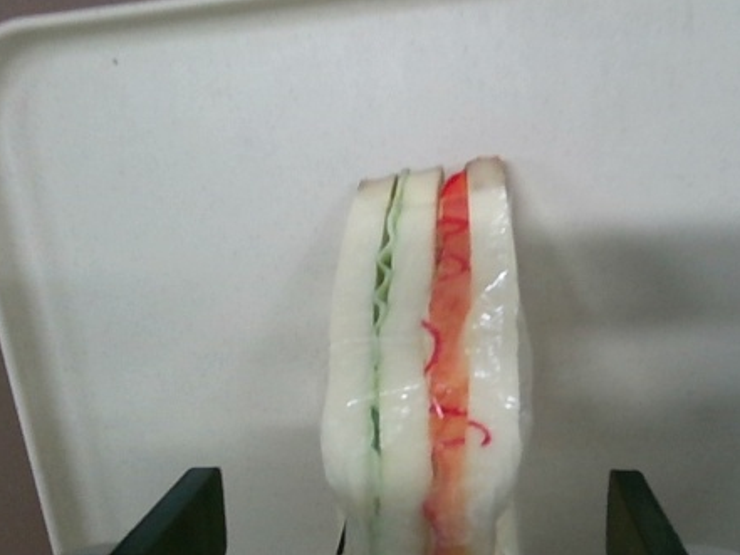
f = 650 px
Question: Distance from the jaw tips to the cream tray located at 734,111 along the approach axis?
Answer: In the gripper's forward direction, the gap from the tips to the cream tray located at 734,111 measures 47 millimetres.

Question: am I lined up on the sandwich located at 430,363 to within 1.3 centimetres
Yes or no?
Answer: no

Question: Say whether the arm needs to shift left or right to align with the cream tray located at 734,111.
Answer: For alignment with the cream tray located at 734,111, the direction of travel is right.

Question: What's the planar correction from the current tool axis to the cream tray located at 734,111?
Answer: To center the cream tray located at 734,111 on the tool axis, the gripper moves 92 millimetres right and 94 millimetres up.

